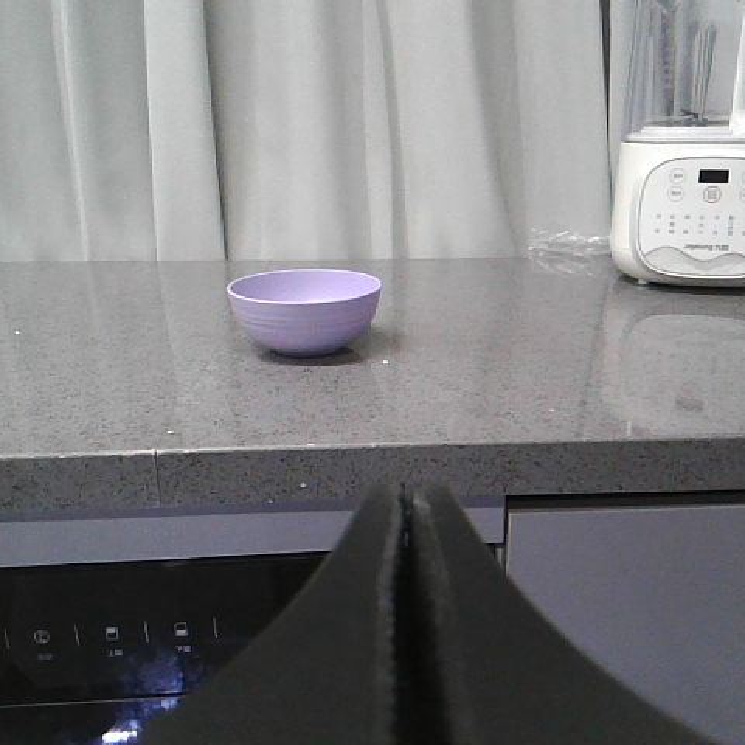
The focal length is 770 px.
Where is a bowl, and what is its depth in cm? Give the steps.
Pixel: (297, 311)
Endpoints: (233, 312), (374, 312)
Size in pixels = 374 - 233 = 141 px
True size ≈ 11.7 cm
Depth = focal length · true size / size in pixels = 770 · 11.7 / 141 = 63.9 cm
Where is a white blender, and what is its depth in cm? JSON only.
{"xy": [717, 93], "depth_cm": 89.0}
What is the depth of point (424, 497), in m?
0.113
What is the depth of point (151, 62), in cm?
101.1
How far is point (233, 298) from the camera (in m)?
0.640
